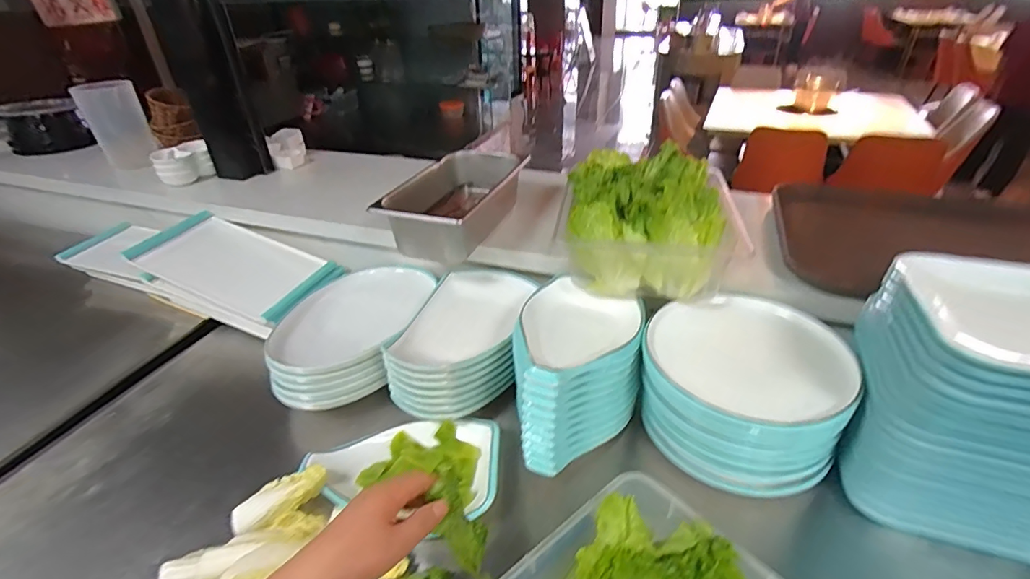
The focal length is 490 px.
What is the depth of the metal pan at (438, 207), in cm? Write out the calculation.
Endpoints: (396, 247), (529, 155)
Actual size ≈ 30.4 cm
Size in the image = √((529 − 396)² + (247 − 155)²) = 162 px
Depth = focal length × actual size ÷ size in the image = 490 × 30.4 ÷ 162 = 92.0 cm
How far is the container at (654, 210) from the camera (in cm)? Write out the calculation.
Endpoints: (557, 230), (746, 230)
Actual size ≈ 31.0 cm
Size in the image = 746 − 557 = 189 px
Depth = focal length × actual size ÷ size in the image = 490 × 31.0 ÷ 189 = 80.4 cm
